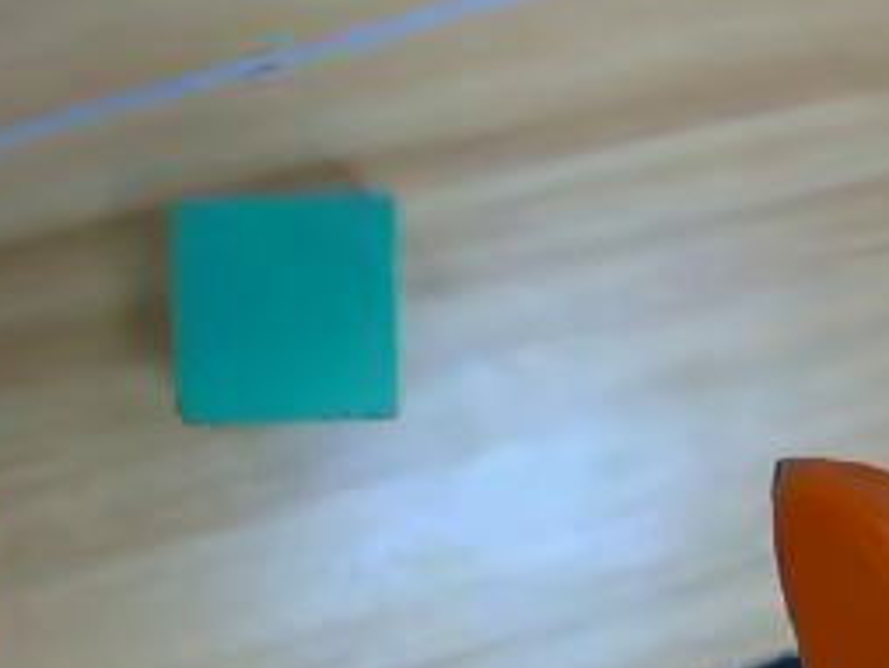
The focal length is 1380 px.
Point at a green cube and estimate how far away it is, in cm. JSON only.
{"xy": [281, 278], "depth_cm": 24.4}
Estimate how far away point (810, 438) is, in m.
0.296
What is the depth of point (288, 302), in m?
0.245
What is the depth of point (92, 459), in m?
0.290
